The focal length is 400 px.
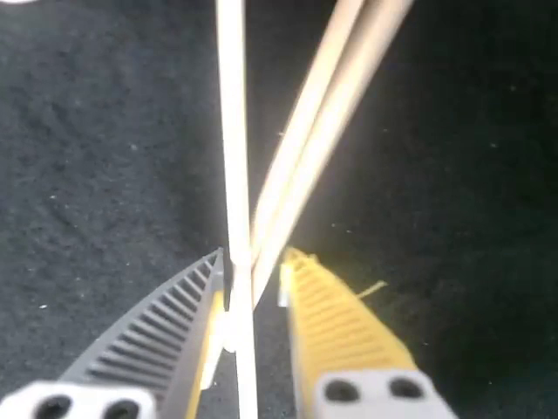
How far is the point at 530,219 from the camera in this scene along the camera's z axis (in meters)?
0.128

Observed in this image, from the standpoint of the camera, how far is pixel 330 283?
112mm

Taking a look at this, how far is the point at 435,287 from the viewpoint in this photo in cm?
13.9

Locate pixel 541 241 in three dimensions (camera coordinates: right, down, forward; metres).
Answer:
(0.090, 0.012, 0.131)

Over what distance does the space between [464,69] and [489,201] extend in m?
0.042

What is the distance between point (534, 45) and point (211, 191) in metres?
0.104

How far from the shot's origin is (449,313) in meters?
0.142

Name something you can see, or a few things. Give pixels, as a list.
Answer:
- loose chopsticks (301,131)

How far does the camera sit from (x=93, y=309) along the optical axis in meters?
0.149

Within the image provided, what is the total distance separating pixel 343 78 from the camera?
0.111 meters

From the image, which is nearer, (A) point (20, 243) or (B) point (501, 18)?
(B) point (501, 18)

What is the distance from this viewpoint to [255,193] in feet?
0.413

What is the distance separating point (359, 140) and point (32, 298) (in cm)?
13.2

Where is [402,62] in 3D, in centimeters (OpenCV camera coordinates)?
(3.8, -4.1, 11.4)

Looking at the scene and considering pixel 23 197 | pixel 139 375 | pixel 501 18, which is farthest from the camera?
pixel 23 197

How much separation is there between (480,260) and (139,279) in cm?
11.9

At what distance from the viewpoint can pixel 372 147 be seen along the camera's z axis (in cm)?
12.4

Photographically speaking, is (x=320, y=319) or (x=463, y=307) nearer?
(x=320, y=319)
